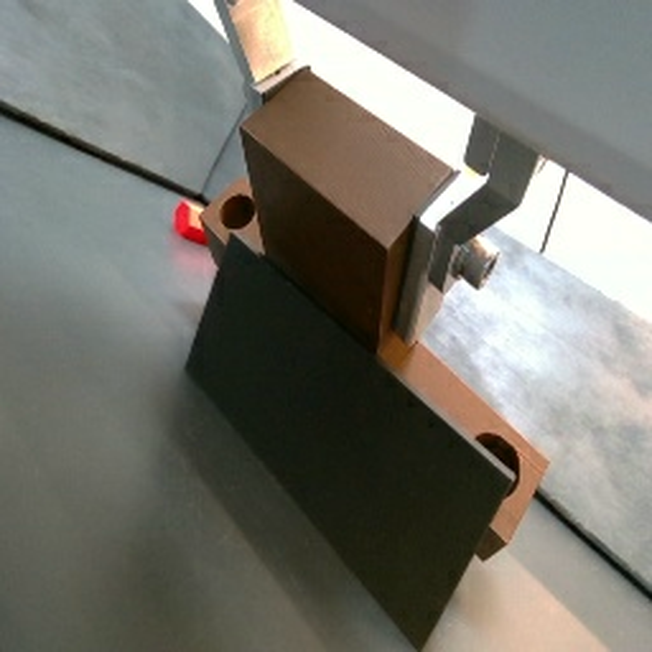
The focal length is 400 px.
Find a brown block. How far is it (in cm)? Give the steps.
Pixel: (337, 192)
Edge pixels: (243, 144), (404, 255)
Size in pixels = sqrt((404 - 243)^2 + (255 - 144)^2) = 196 px
True size: about 6.1 cm
Distance = focal length * true size / size in pixels = 400 * 6.1 / 196 = 12.4 cm
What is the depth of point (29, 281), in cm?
15.6
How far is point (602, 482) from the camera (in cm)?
30.5
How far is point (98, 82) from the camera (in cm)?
38.0
